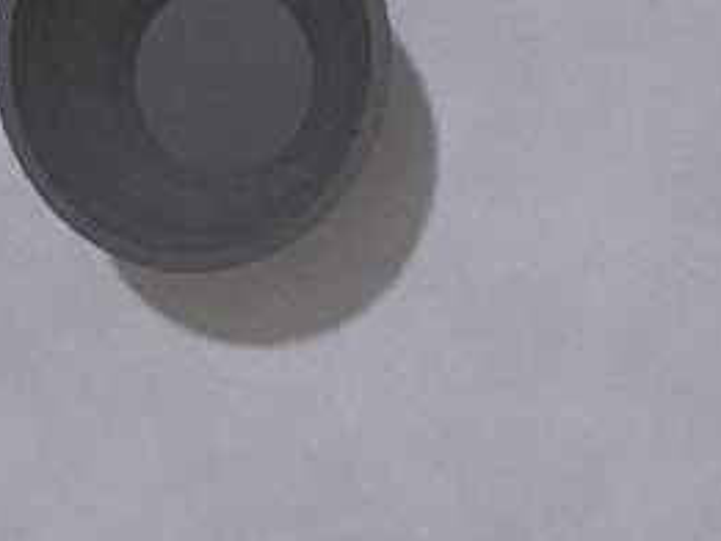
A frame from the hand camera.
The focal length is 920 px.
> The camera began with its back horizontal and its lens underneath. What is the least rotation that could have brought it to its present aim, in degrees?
12°
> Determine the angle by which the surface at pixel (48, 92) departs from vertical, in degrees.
35°
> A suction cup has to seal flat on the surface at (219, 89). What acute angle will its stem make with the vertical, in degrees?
0°
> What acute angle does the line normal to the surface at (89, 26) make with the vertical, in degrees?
50°
